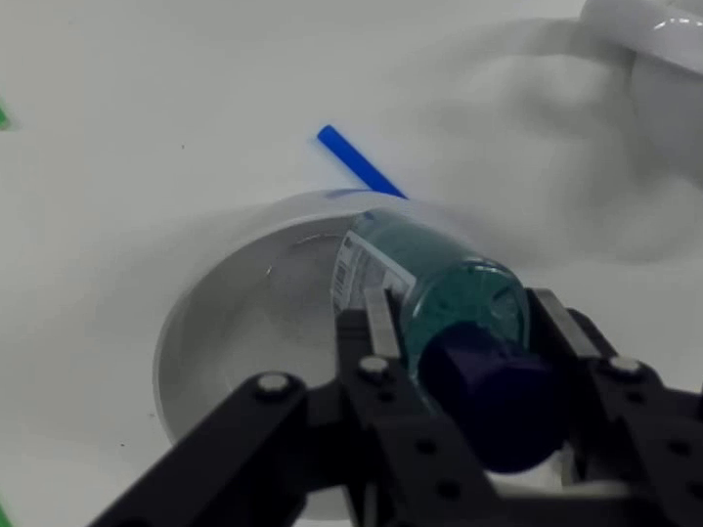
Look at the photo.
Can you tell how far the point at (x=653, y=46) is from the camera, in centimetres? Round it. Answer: Estimated at 22 cm.
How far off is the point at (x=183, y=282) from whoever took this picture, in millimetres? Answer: Somewhere near 331 mm.
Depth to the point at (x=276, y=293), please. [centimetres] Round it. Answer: Approximately 33 cm.
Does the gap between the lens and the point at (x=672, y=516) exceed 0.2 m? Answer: No
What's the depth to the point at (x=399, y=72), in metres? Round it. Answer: About 0.29 m from the camera.
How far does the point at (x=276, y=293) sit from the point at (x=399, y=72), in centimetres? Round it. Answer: Looks like 12 cm.
